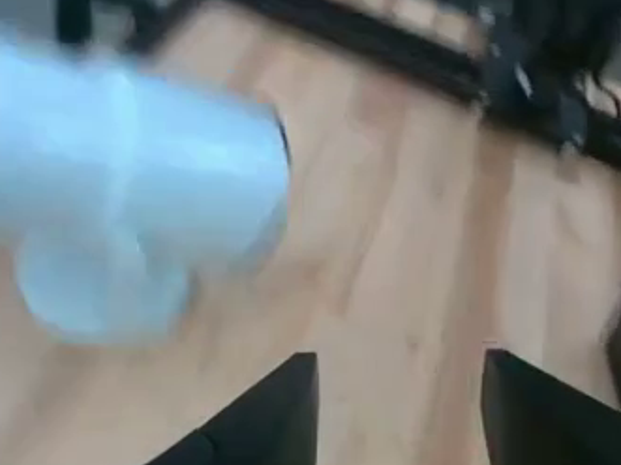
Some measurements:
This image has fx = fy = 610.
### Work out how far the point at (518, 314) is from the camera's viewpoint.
18.7 inches

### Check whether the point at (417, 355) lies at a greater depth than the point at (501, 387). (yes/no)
Yes

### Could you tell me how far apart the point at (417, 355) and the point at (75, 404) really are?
8.8 inches

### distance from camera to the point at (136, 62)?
21.9 inches

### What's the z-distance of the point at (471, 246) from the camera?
20.2 inches

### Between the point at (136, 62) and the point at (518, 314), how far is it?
15.5 inches

